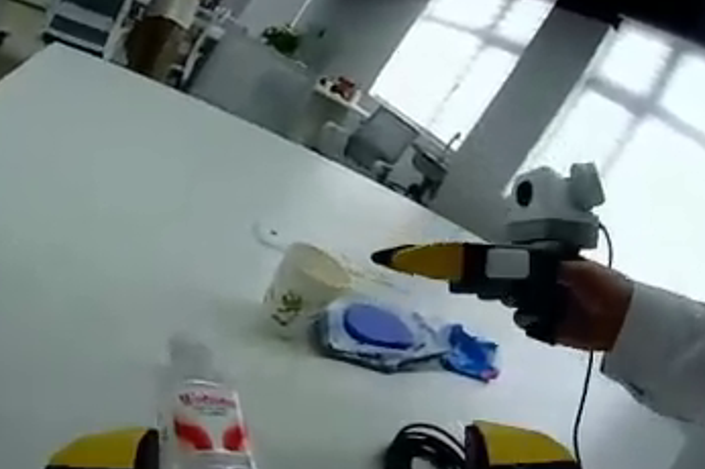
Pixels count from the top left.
The depth of the white paper cup at pixel [310, 278] is 398 millimetres.
Based on the photo, the length of the white paper cup at pixel [310, 278] is estimated at 90 millimetres.
To fit around the white paper cup at pixel [310, 278], the fingers should spread 57 millimetres.
